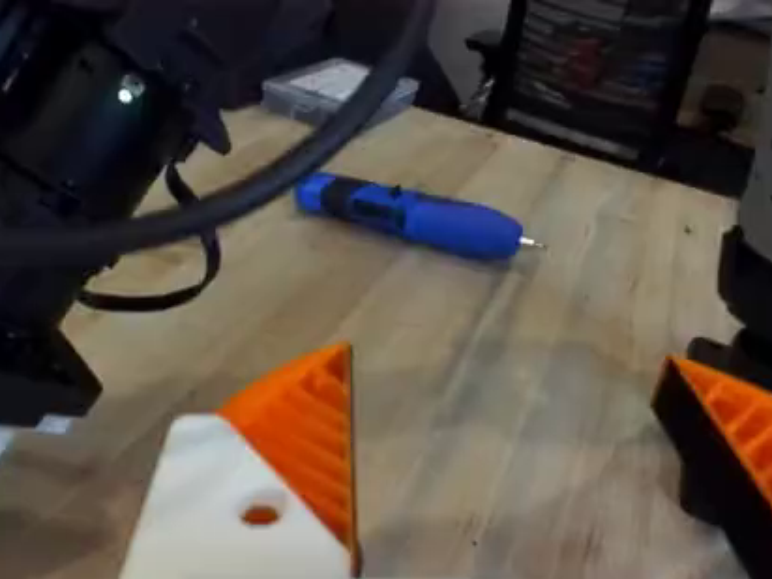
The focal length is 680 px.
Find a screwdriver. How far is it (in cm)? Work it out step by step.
Pixel: (407, 210)
Opposite edges: (408, 242), (419, 192)
Size in pixels = sqrt((419 - 408)^2 + (242 - 192)^2) = 51 px
Physical size: about 4.4 cm
Depth = focal length * physical size / size in pixels = 680 * 4.4 / 51 = 58.7 cm
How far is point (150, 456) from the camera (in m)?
0.373
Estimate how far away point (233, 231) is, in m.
0.593
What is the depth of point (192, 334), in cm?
46.5
